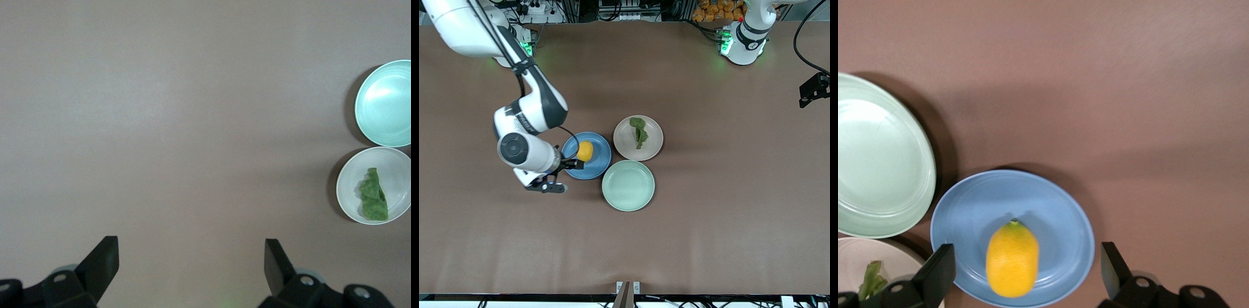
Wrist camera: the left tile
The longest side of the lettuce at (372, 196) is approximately 12 cm.
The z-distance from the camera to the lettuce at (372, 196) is 60 cm.
